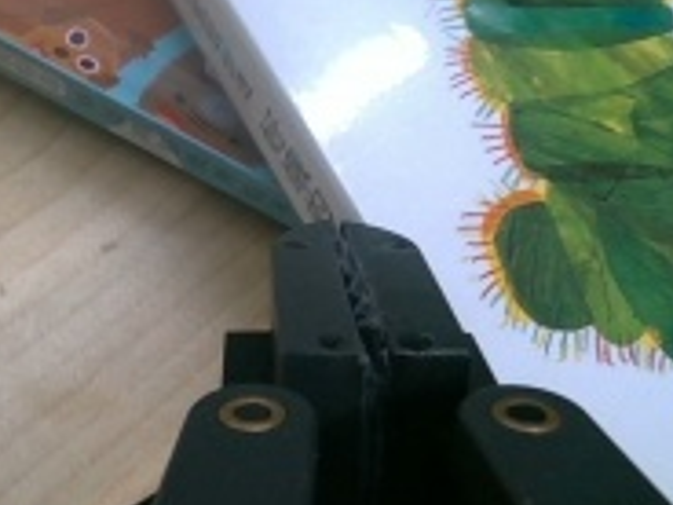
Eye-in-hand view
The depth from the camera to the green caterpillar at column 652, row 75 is 13.0 cm.
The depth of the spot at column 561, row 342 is 11.0 cm.
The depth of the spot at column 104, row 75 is 12.8 cm.
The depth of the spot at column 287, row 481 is 6.3 cm.
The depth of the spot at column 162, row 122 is 12.7 cm.
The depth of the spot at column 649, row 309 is 11.6 cm.
